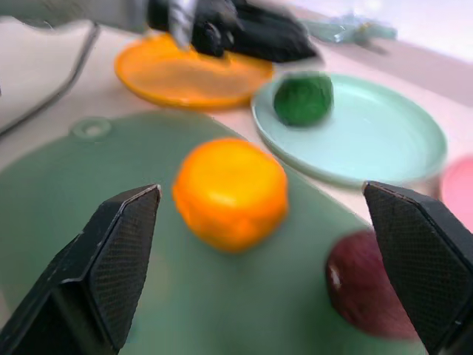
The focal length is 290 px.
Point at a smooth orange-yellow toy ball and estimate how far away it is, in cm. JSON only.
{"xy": [230, 196], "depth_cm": 16.4}
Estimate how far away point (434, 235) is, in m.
0.066
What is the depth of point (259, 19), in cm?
23.4
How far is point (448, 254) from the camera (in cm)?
6.1
